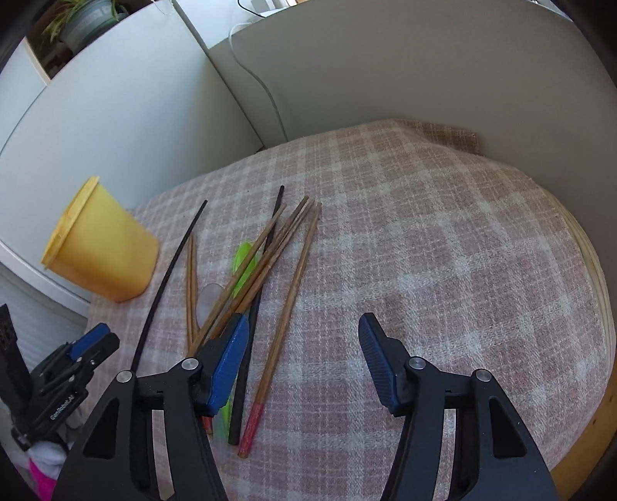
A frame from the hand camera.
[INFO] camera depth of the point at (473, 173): 165 mm.
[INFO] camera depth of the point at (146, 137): 380 mm.
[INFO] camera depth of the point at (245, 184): 281 mm.
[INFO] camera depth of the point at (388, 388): 69 mm.
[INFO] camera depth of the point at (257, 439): 127 mm.
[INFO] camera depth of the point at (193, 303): 210 mm.
